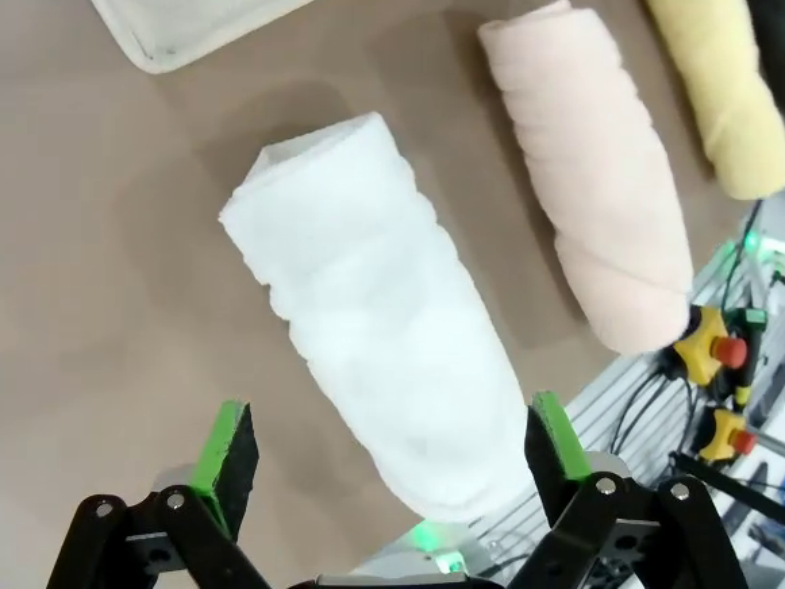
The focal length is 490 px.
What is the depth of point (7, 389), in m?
0.202
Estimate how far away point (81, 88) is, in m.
0.196
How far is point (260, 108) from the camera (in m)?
0.229
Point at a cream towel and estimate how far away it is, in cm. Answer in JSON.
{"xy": [595, 156], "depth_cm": 23.5}
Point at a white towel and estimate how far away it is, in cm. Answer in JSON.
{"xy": [331, 224], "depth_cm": 18.7}
